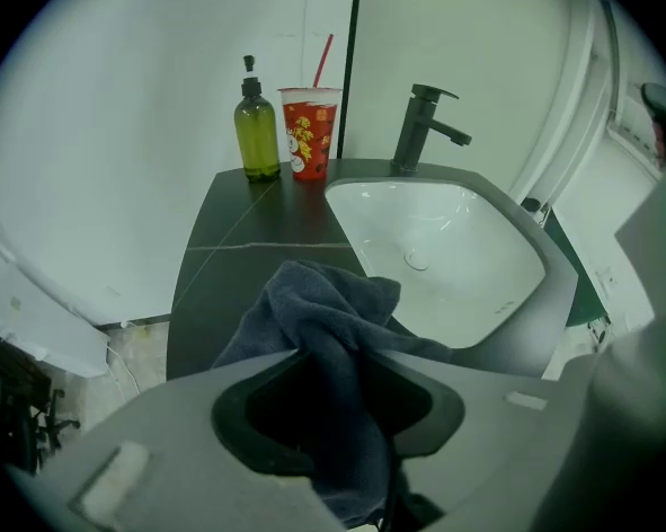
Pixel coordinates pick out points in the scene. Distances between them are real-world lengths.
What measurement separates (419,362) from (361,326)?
1.53 inches

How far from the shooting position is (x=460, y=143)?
21.4 cm

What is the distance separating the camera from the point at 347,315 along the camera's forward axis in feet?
0.326

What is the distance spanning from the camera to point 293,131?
0.214 metres

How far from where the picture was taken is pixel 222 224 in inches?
7.65

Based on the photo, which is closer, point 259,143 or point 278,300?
point 278,300

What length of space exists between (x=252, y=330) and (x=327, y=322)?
0.054m

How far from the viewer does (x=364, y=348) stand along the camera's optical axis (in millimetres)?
93

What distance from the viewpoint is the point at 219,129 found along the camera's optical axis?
0.884ft

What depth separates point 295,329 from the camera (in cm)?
9.9

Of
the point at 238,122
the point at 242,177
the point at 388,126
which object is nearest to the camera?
the point at 238,122

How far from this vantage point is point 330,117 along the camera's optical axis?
0.207 m

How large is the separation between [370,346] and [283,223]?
0.552 ft

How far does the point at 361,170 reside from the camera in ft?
0.986

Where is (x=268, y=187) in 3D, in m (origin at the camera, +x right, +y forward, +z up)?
(-0.103, 0.249, 0.126)

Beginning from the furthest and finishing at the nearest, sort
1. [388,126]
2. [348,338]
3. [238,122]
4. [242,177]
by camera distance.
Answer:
1. [388,126]
2. [242,177]
3. [238,122]
4. [348,338]

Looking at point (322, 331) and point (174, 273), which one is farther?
point (174, 273)

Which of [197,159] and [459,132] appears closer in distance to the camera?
[459,132]

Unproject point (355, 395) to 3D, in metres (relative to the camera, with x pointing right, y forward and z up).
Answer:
(0.013, 0.086, -0.077)

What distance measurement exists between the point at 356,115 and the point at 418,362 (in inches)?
22.13

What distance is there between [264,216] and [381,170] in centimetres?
24.9

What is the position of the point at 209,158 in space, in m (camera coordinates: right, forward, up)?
(-0.293, 0.309, 0.256)

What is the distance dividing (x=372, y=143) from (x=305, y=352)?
601 mm
